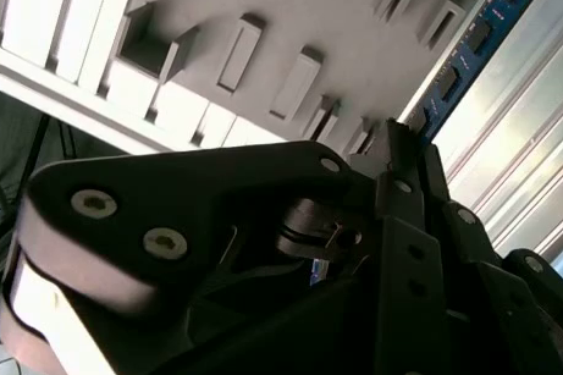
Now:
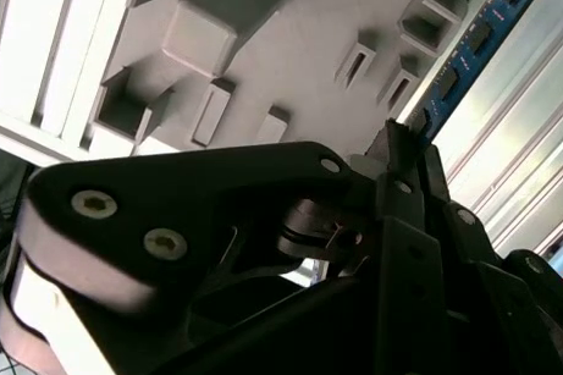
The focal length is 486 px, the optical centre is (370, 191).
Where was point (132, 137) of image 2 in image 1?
[156, 76]
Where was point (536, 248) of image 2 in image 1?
out of view
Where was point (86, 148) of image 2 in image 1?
[103, 96]
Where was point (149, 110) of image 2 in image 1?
[176, 44]
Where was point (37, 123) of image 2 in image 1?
[51, 69]
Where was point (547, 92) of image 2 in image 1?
out of view
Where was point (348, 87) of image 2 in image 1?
[388, 22]
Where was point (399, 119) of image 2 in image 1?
[439, 62]
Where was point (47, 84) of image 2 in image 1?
[63, 24]
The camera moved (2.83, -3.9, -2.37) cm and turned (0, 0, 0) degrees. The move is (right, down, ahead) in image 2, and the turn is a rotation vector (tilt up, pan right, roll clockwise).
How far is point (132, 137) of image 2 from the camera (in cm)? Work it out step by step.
Same point in image 1: (156, 76)
Lens distortion: small
With the camera's turn undone = (156, 76) rotated by (0, 0, 0) degrees = (156, 76)
Disparity in y = 76 - 137 = -61 px
Pixels from centre = 76 - 191 = -115 px
Depth = (focal length × move down - pixels from centre × move ahead) / disparity = (486 × (-3.9) - (-115) × (-2.37)) / (-61) = (-1895.4 - 272.55) / (-61) = -2167.95 / (-61) = 35.5 cm
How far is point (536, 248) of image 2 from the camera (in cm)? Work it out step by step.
Same point in image 1: out of view, so can't triangulate
Estimated depth ≈ 44.8 cm
